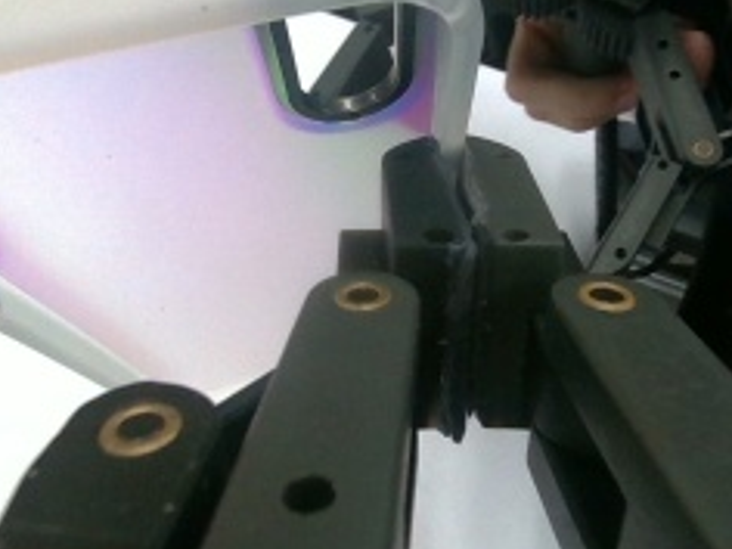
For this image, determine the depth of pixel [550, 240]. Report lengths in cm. Roughly 8.7cm.
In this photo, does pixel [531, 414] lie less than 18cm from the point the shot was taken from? Yes.
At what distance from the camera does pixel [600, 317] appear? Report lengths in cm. Roughly 7.6cm.
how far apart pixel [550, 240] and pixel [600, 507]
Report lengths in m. Roughly 0.033m.
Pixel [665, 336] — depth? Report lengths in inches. Roughly 2.8in.
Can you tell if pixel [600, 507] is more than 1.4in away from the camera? Yes.
